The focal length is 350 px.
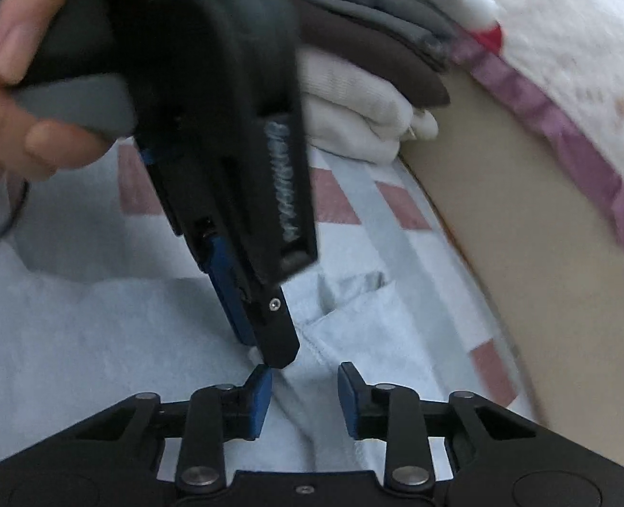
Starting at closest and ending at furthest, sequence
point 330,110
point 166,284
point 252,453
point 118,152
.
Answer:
point 252,453
point 166,284
point 118,152
point 330,110

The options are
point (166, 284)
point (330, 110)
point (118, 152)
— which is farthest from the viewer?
point (330, 110)

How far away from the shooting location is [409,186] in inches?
17.24

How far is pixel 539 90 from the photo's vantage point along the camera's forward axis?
0.33m

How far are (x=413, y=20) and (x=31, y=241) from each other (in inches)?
13.32

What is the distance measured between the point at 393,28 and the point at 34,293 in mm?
332

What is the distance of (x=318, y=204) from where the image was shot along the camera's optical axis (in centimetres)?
30.7

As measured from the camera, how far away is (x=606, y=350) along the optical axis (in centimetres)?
27.9

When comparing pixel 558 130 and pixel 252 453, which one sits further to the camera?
pixel 558 130

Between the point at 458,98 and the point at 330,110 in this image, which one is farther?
the point at 458,98

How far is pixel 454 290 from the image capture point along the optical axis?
0.35m

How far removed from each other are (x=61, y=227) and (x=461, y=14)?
1.185 feet

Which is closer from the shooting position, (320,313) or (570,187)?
(320,313)

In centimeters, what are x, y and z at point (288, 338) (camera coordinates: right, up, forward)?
(-1.1, -3.8, 15.9)

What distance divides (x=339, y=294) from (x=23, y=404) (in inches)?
7.95

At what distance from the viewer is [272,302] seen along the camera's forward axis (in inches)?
5.50

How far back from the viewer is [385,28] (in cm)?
26.9

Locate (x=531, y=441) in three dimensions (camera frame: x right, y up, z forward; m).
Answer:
(0.048, -0.039, 0.059)

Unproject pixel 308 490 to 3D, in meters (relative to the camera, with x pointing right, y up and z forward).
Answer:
(0.000, -0.040, 0.052)

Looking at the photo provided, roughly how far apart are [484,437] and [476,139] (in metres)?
0.43

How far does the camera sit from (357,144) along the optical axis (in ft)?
1.14

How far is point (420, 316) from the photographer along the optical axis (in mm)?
294

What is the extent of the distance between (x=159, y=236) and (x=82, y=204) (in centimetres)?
5.5
